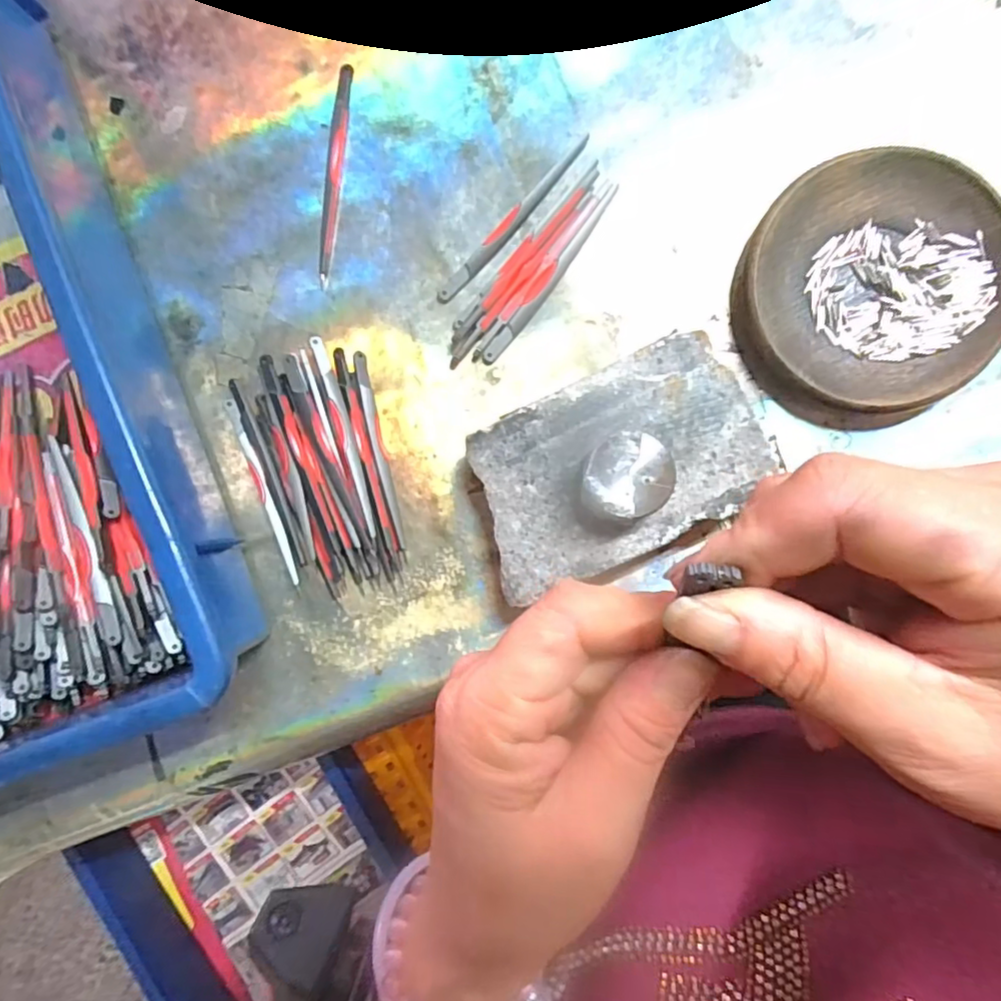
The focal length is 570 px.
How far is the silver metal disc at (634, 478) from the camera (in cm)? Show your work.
Opposite edges: (581, 478), (676, 478)
Physical span ≈ 3.9 cm
Apparent span = 676 - 581 = 95 px
Depth = focal length · physical span / apparent span = 570 · 3.9 / 95 = 23.4 cm
